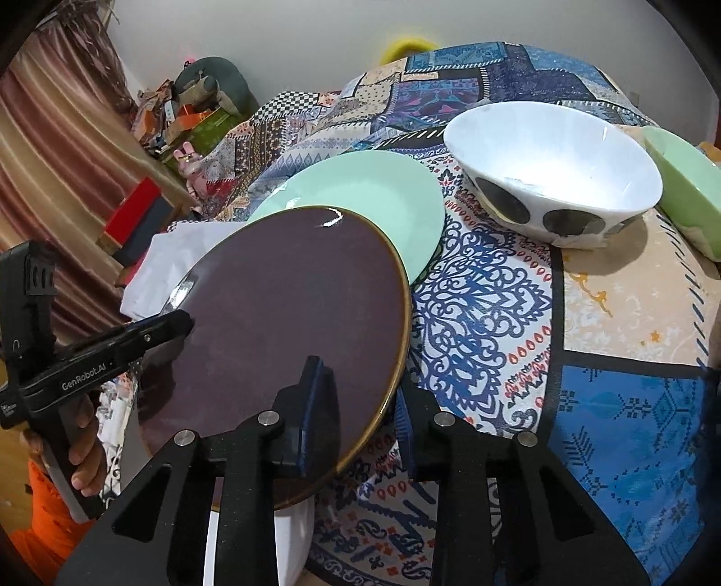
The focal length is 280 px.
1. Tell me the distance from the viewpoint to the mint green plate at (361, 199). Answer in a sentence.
The camera is 22.3 cm from the mint green plate at (361, 199).
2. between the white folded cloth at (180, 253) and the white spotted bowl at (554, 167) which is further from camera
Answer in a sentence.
The white folded cloth is the more distant one.
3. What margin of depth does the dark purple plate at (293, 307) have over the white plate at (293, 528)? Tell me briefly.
Roughly 5.6 cm farther from the camera.
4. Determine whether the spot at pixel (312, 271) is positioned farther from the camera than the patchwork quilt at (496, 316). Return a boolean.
True
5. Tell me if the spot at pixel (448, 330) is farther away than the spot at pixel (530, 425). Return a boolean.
True
